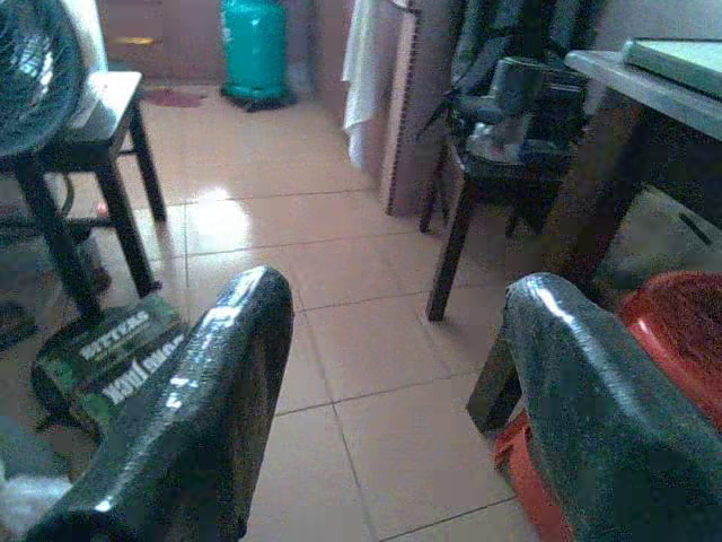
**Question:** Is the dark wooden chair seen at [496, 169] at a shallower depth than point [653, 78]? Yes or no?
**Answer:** No.

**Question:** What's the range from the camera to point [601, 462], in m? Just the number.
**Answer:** 0.064

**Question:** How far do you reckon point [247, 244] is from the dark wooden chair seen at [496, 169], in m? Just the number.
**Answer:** 0.673

